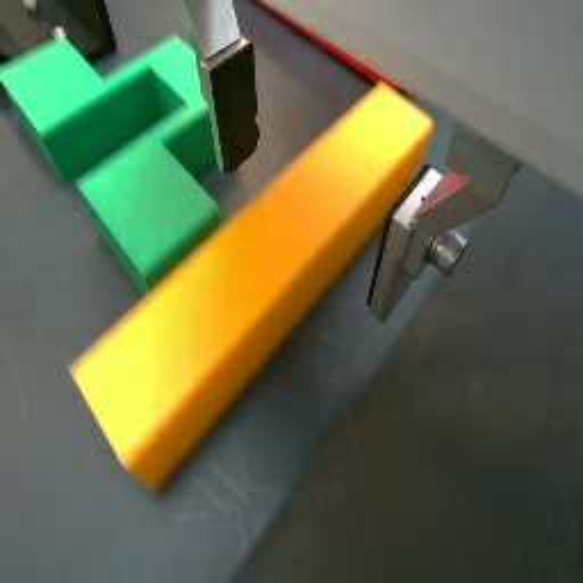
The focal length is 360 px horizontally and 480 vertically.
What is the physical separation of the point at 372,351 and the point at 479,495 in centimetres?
8.5

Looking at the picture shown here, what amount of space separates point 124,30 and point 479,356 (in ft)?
1.050

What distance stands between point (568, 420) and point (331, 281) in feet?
0.364

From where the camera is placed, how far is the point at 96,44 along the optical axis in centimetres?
27.4

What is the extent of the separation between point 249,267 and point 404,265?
6.8cm

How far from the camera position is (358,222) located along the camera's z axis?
0.586 ft

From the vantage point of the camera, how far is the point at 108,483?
0.150m

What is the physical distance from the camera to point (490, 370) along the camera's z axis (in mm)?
126

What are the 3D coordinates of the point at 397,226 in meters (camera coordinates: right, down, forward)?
(0.033, -0.014, 0.103)

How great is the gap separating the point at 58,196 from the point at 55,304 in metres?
0.061

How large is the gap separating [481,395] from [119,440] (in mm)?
125

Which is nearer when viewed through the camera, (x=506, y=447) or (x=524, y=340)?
(x=506, y=447)

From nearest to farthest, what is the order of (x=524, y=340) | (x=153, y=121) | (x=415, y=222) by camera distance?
(x=415, y=222), (x=524, y=340), (x=153, y=121)

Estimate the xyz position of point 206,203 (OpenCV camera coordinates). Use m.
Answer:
(-0.039, -0.033, 0.177)

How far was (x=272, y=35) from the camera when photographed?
29.8 centimetres

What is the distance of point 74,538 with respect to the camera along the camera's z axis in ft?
0.464

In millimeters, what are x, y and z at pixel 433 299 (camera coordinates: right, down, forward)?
(75, 3, 178)

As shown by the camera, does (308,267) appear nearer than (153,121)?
Yes

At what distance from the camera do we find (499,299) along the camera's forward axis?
0.149 metres

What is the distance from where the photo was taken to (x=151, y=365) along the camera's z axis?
134 millimetres

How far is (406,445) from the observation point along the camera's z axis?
0.125 metres

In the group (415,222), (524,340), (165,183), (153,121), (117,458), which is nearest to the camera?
(415,222)

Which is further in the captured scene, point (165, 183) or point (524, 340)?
point (165, 183)
